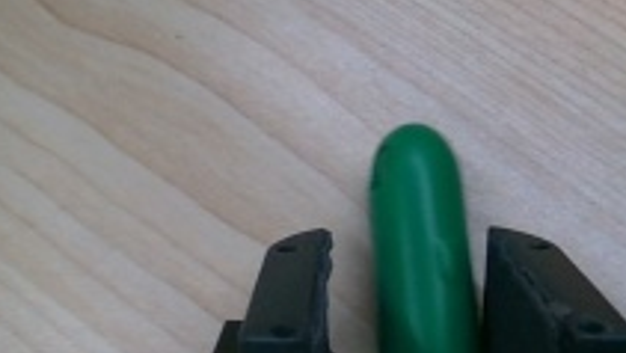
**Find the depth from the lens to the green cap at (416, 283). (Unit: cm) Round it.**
9 centimetres

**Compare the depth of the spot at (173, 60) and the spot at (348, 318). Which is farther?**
the spot at (173, 60)

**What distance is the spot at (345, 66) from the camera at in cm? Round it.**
13 centimetres

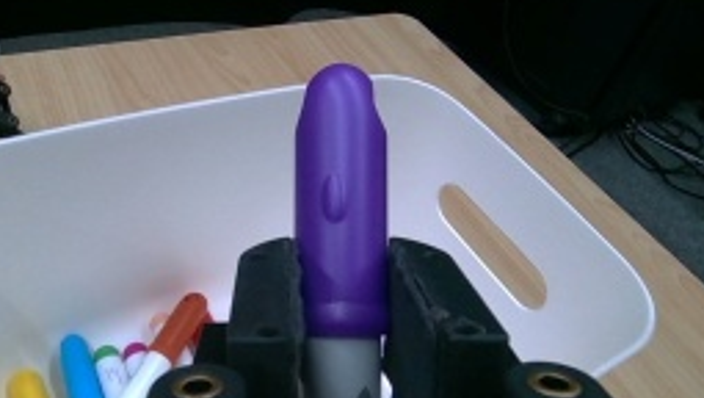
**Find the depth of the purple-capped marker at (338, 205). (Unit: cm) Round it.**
10 centimetres

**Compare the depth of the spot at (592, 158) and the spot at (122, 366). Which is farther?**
the spot at (592, 158)

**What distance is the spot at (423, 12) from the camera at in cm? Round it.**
160 centimetres

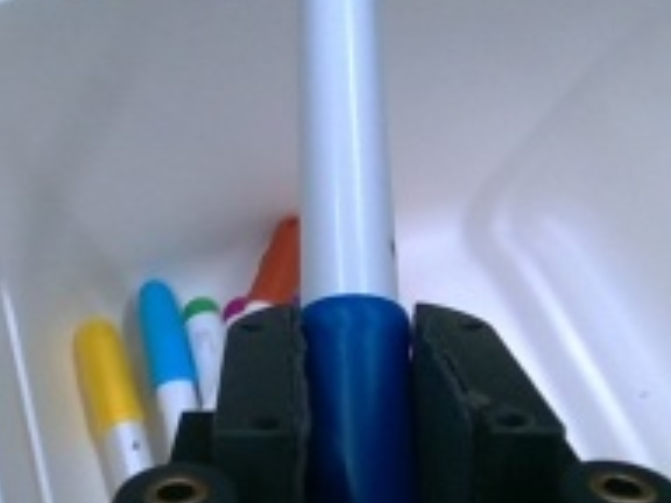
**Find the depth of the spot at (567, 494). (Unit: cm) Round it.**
7 centimetres

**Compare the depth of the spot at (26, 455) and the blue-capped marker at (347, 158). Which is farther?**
the spot at (26, 455)

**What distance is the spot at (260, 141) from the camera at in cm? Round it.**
27 centimetres

